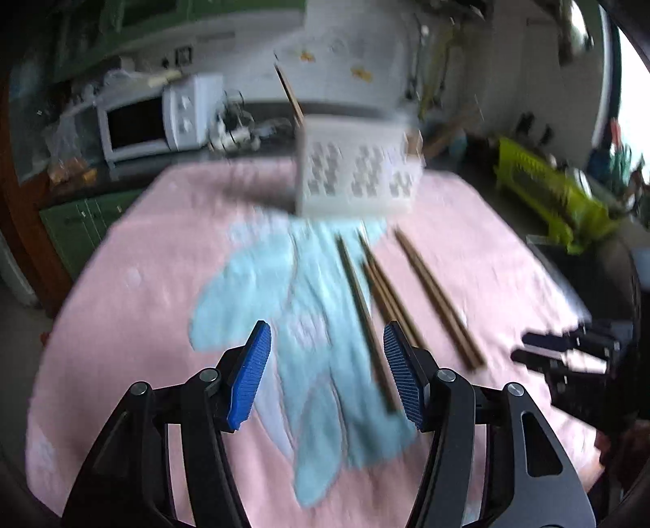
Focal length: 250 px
Question: Give the depth of the white holder @ <358, 175> relative to the camera. A rough figure will do.
Answer: Maybe 0.34 m.

Question: At what distance from the camera does the pink cloth @ <134, 276> appear? A rough figure will do.
Answer: 0.25 m, roughly.

Question: Depth reading at pixel <217, 242>? A rough figure will do.
Answer: I'd say 0.31 m.

Question: Tell me the distance from the viewpoint to pixel <337, 310>. A rough figure will do.
Answer: About 0.25 m.

Question: So how much further back is pixel <205, 116> than pixel <320, 219>, then? A rough figure will do.
Answer: Something like 0.27 m.

Question: closest to cam between pixel <262, 270> and pixel <265, 233>?
Answer: That would be pixel <262, 270>.

Question: Can you tell how far pixel <438, 285> is from the camera? A rough figure will do.
Answer: About 0.29 m.

